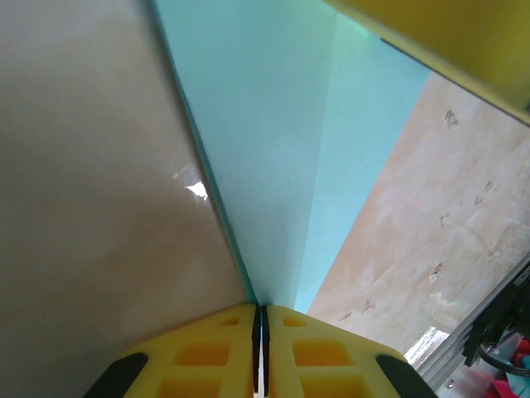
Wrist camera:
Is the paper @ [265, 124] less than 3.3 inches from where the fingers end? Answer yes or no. yes
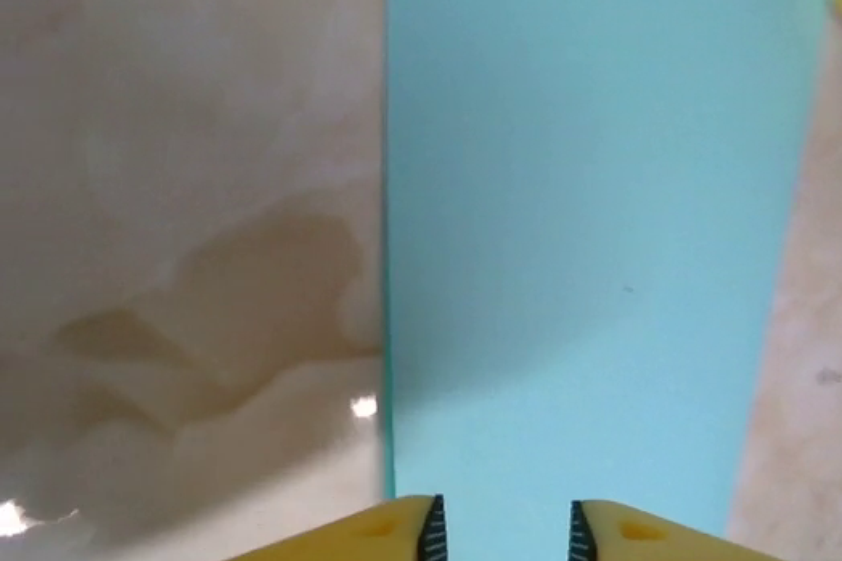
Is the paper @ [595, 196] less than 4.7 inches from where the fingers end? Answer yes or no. yes
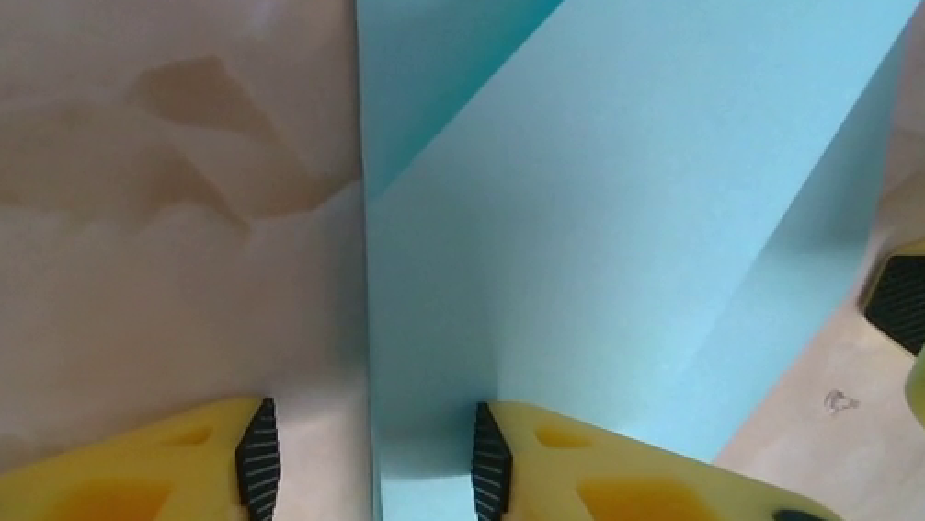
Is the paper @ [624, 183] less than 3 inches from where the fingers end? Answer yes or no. yes
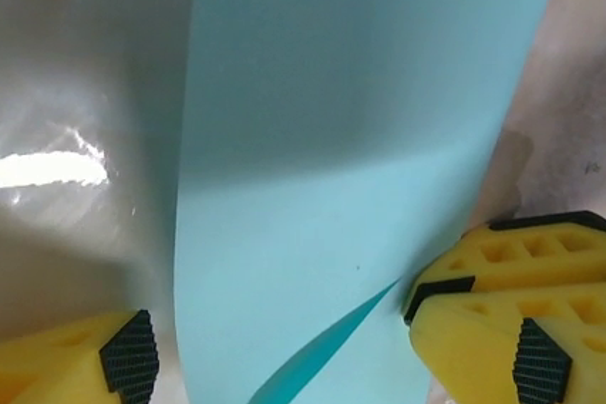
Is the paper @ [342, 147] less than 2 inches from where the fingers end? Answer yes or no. yes
